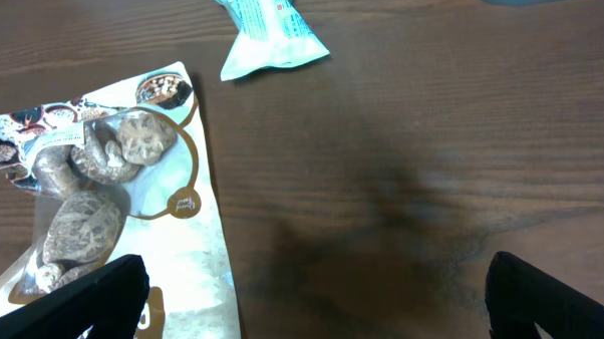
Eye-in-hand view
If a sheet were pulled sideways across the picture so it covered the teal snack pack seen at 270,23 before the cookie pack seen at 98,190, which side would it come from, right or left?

right

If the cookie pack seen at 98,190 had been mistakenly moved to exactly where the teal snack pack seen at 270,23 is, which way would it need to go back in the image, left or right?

left

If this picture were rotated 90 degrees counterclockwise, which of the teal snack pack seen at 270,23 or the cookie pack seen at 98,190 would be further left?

the teal snack pack

